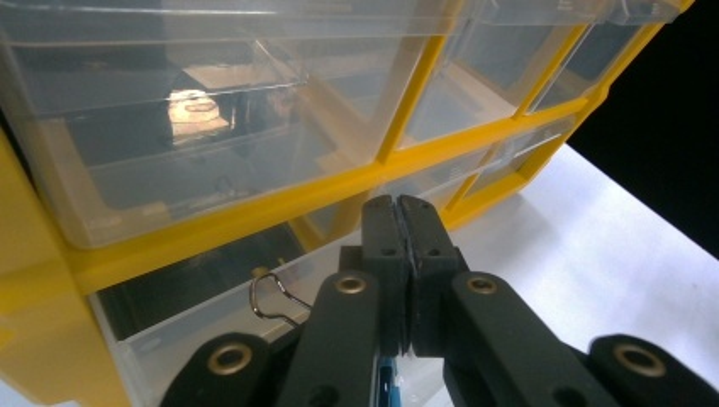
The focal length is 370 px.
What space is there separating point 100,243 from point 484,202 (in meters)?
0.296

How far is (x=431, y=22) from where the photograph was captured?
114mm

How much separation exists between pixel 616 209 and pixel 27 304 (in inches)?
20.40

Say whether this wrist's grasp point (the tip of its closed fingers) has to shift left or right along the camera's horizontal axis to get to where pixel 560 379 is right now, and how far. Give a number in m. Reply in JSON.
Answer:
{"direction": "right", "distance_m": 0.018}

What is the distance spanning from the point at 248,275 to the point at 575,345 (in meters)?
0.255

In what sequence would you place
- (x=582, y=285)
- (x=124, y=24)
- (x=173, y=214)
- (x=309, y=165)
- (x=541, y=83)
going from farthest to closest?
(x=582, y=285), (x=541, y=83), (x=309, y=165), (x=173, y=214), (x=124, y=24)

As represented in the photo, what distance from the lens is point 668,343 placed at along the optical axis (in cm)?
31.8

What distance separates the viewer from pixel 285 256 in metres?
0.246

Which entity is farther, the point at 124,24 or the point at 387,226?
the point at 387,226

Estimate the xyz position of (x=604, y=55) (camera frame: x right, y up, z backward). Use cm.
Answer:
(17.9, 10.9, -26.7)

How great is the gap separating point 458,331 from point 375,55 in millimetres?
95

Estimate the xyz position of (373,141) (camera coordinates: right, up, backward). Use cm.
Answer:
(0.6, 2.7, -15.9)

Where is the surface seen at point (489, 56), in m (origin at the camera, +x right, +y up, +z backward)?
(0.063, 0.072, -0.179)

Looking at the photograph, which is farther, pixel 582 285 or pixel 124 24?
pixel 582 285

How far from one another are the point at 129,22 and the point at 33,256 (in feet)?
0.197

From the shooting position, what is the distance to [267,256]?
24.3 cm

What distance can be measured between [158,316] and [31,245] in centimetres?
13.4

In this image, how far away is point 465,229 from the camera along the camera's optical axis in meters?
0.335

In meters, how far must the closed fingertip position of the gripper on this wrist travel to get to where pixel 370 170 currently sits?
0.058

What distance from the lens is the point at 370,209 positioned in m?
0.110

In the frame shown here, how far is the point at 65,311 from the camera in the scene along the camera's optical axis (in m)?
0.099

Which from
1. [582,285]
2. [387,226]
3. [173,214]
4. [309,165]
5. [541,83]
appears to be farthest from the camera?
[582,285]

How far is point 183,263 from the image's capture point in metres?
0.226

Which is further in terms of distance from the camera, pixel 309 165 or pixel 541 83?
pixel 541 83

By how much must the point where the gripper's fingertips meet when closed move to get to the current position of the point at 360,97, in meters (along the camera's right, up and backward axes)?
(-0.009, 0.047, -0.024)

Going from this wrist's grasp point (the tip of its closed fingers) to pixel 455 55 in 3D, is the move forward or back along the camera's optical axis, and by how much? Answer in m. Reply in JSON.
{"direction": "forward", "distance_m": 0.043}

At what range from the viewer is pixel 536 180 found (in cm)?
42.6
